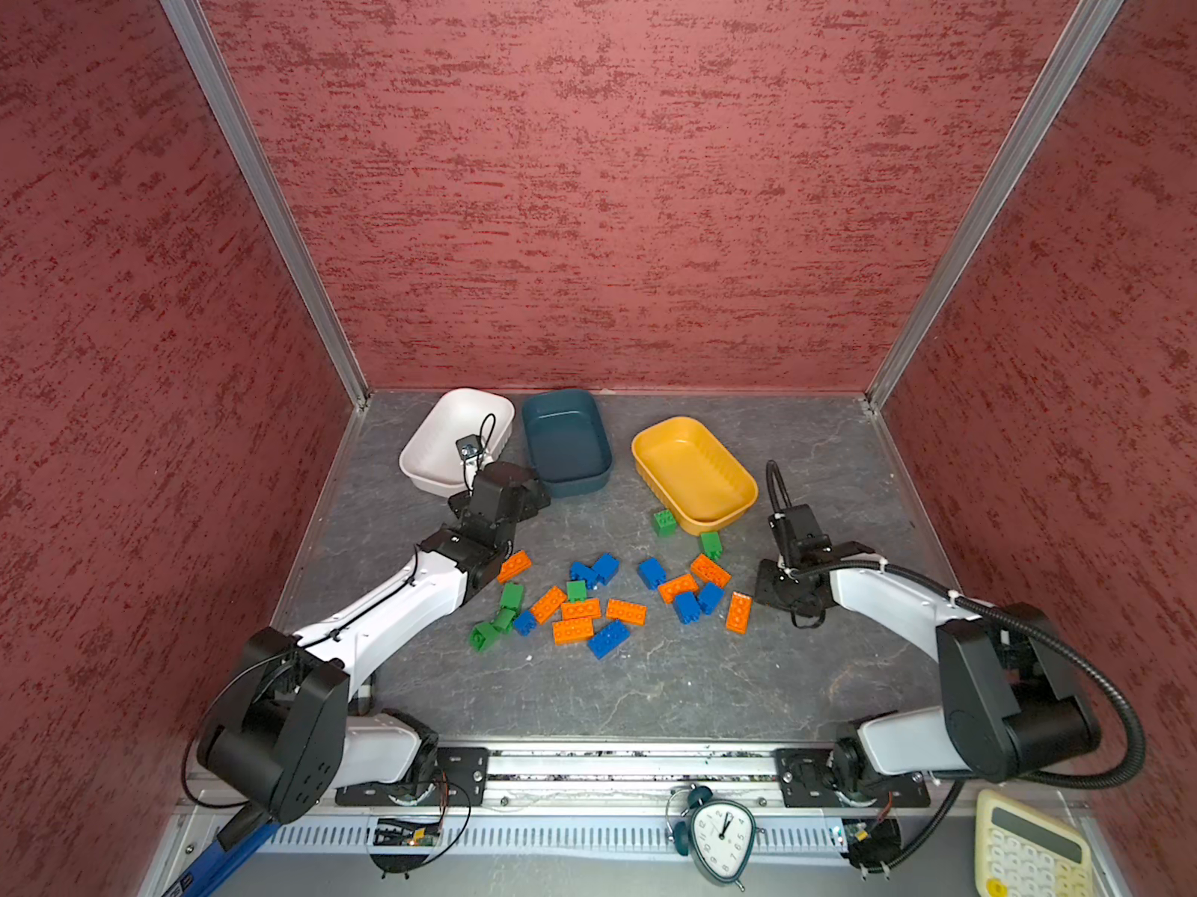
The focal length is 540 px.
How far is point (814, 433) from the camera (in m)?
1.176
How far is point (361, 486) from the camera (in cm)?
108.6
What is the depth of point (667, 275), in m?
1.025
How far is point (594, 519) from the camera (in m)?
1.032
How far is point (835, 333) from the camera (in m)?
1.137
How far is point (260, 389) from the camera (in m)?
0.919
